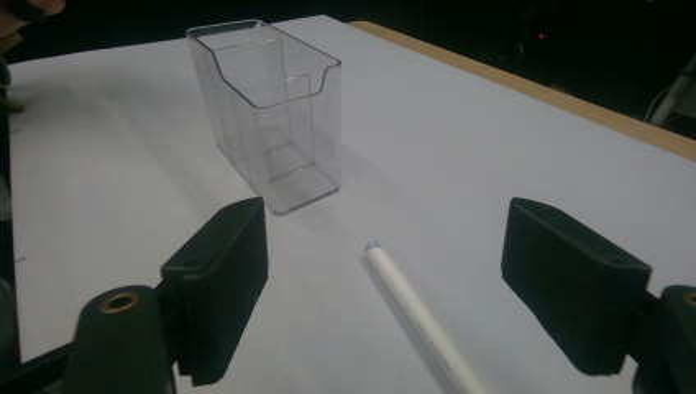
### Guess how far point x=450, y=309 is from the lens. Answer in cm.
20.6

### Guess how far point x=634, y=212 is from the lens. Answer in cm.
27.8

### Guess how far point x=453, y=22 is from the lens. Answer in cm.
166.4

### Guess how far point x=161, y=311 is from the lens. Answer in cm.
6.4

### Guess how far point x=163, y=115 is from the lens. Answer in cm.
37.3

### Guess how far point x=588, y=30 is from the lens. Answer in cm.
169.3

